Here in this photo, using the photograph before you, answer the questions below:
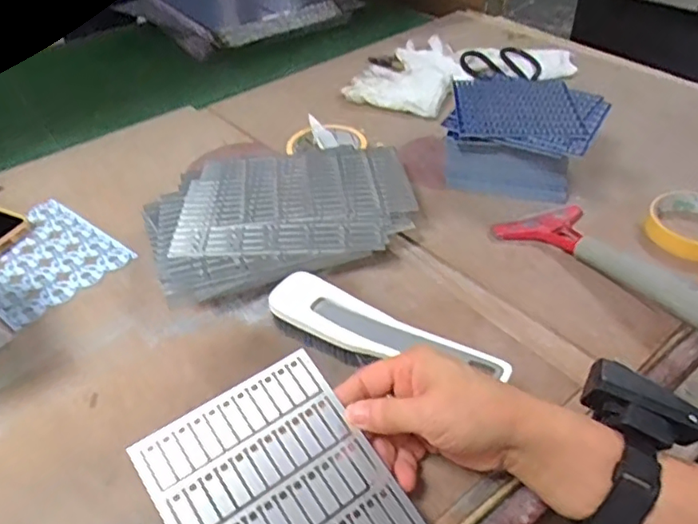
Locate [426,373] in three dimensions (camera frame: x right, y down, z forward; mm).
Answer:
(47, 68, 354)

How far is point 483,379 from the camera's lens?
0.35m

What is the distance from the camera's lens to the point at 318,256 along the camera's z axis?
516 mm

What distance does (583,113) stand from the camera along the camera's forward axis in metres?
0.62

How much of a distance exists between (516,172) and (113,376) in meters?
0.43

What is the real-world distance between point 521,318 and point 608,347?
0.233ft

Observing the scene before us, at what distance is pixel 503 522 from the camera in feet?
1.23

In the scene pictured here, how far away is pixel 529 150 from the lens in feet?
1.92

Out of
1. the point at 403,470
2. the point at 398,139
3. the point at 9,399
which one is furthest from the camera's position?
the point at 398,139

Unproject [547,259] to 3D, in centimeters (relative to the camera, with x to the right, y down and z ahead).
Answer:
(18.7, -0.3, 54.9)

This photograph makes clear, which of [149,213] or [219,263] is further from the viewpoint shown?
[149,213]

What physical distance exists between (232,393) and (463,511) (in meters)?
0.17

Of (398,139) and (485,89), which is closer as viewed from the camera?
(485,89)

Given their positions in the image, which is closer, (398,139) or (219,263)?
(219,263)

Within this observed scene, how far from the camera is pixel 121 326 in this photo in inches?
19.50

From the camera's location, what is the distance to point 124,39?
40.59 inches

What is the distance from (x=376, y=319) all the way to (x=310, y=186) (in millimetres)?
194

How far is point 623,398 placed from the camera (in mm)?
358

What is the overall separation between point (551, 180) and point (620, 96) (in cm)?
38.5

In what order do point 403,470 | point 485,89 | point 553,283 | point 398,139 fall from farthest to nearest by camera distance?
point 398,139 > point 485,89 > point 553,283 > point 403,470

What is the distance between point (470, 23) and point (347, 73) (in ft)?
1.03

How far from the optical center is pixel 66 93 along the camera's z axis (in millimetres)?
964

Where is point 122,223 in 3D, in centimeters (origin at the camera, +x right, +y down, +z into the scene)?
(-23.8, -4.1, 61.3)
